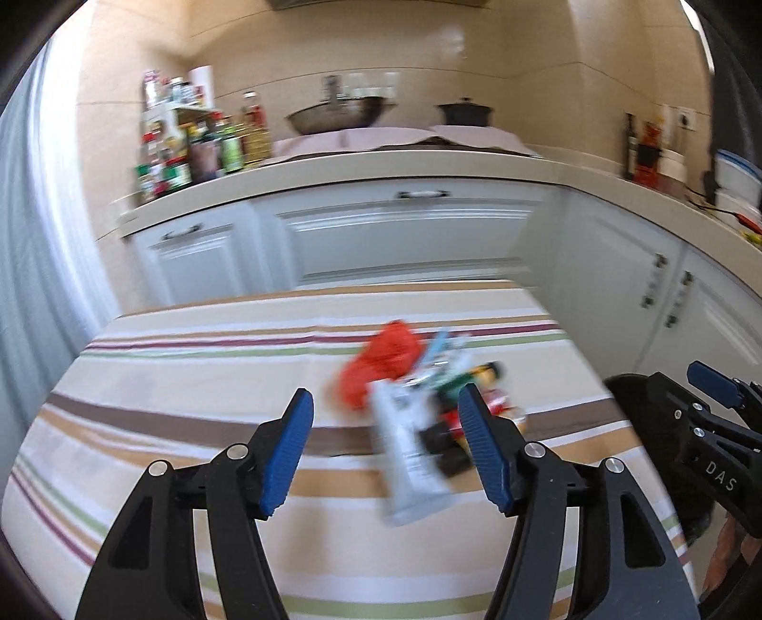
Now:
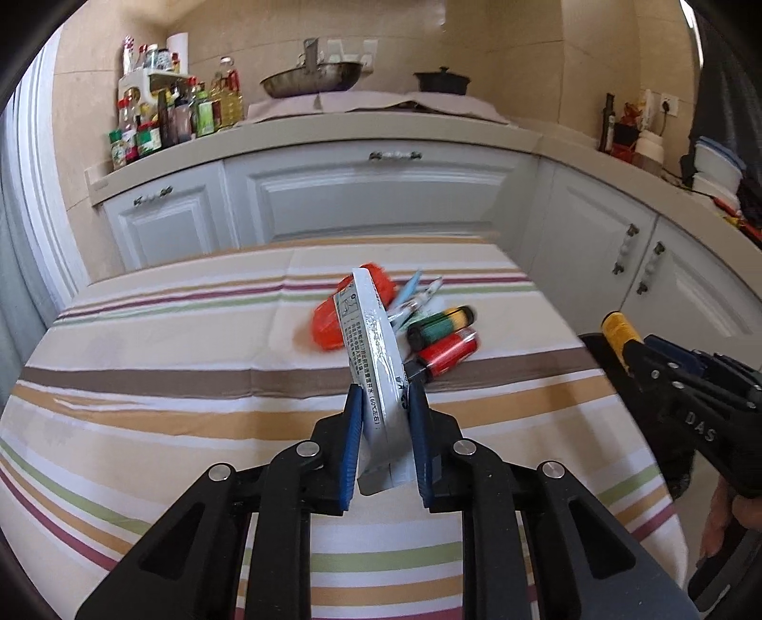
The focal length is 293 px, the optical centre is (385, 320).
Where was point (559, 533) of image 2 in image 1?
on the gripper
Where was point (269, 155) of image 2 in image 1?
[297, 195]
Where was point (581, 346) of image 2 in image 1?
[609, 397]
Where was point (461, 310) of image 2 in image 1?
[489, 368]
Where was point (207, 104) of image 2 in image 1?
[234, 139]
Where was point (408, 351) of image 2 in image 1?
[439, 411]
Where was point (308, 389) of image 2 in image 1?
[337, 447]
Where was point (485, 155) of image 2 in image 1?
[512, 190]
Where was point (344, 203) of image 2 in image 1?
[373, 244]
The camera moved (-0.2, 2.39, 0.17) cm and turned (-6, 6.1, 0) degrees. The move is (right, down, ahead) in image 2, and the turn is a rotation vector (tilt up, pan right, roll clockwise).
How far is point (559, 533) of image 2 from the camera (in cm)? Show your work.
In image 1: it moves with the camera, so can't triangulate
Estimated depth ≈ 4.2 cm
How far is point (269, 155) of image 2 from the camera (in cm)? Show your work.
In image 1: (297, 195)
Lens distortion: too large to triangulate
Estimated depth ≈ 52.8 cm
